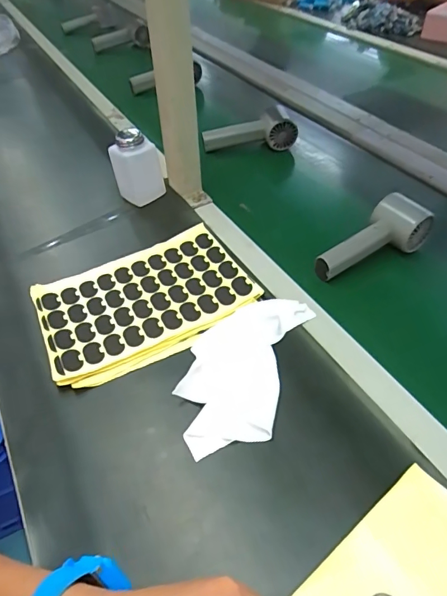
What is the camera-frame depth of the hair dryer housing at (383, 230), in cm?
52.4
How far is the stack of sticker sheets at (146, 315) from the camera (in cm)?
50.4
